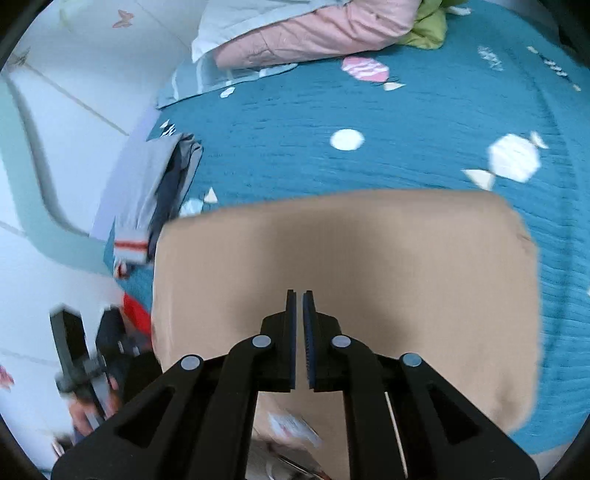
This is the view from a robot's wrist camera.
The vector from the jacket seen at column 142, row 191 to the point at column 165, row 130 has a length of 32.4 centimetres.
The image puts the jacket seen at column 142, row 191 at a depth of 34.0 centimetres.
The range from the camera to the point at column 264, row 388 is 6.5 centimetres.
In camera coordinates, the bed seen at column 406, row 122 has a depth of 23.6 centimetres.
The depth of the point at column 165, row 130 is 53.3 centimetres.
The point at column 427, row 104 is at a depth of 22.6 centimetres.
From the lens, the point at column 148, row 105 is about 51.6 centimetres away.
